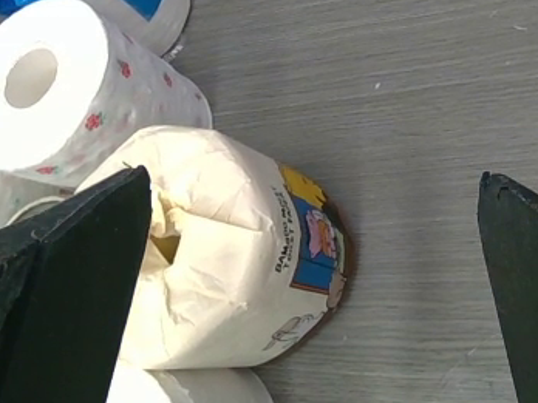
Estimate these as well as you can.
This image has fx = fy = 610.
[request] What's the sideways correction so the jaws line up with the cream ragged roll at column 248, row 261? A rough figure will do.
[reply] left: 3 cm
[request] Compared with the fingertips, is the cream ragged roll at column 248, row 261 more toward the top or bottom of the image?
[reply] bottom
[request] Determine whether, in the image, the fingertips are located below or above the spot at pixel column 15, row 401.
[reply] above
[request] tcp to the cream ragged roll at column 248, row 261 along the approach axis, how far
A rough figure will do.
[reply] approximately 4 cm
